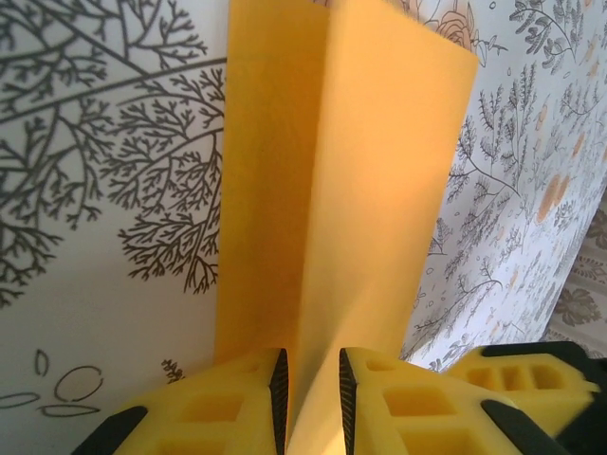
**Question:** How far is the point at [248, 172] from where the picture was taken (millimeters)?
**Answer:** 71

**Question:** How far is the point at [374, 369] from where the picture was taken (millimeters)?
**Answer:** 78

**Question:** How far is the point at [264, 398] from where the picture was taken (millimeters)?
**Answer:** 69

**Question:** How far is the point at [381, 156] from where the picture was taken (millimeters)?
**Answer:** 93

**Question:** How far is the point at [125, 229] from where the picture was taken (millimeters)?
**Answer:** 61

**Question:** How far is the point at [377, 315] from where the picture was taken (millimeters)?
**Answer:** 126

